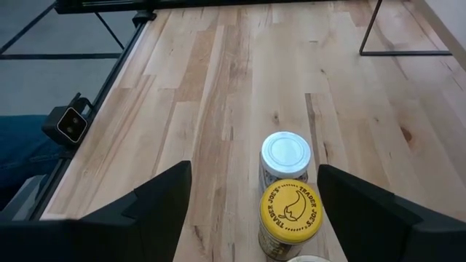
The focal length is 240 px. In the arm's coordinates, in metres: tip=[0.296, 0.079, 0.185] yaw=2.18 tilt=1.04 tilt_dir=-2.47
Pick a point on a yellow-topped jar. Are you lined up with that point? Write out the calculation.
Yellow-topped jar: at (291, 207)
Going straight down, the gripper lands at: (262, 258)
Gap right in the picture ≈ 0.026 m
Gap up in the picture ≈ 0.014 m
Picture right, in the arm's axes = (cos(yaw), sin(yaw)) = (cos(2.18), sin(2.18)) = (-0.572, 0.820)
Picture up, in the arm's axes = (-sin(yaw), cos(yaw)) = (-0.820, -0.572)
Move = gap right × picture right + gap up × picture up = 0.026 × (-0.572, 0.820) + 0.014 × (-0.820, -0.572) = (-0.026, 0.013) m
Goal = tip + move = (0.296, 0.079) + (-0.026, 0.013) = (0.270, 0.092) m
Distance to move = √((-0.026)² + 0.013²) = 0.029 m
Lined up (within 0.02 m)? 0.029 ≥ 0.02, so no
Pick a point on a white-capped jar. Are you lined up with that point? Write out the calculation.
White-capped jar: at (285, 157)
Going straight down, the gripper lands at: (262, 258)
Gap right in the picture ≈ 0.027 m
Gap up in the picture ≈ 0.060 m
Picture right, in the arm's axes = (cos(yaw), sin(yaw)) = (cos(2.18), sin(2.18)) = (-0.572, 0.820)
Picture up, in the arm's axes = (-sin(yaw), cos(yaw)) = (-0.820, -0.572)
Move = gap right × picture right + gap up × picture up = 0.027 × (-0.572, 0.820) + 0.060 × (-0.820, -0.572) = (-0.065, -0.012) m
Goal = tip + move = (0.296, 0.079) + (-0.065, -0.012) = (0.231, 0.067) m
Distance to move = √((-0.065)² + (-0.012)²) = 0.066 m
Lined up (within 0.02 m)? 0.066 ≥ 0.02, so no
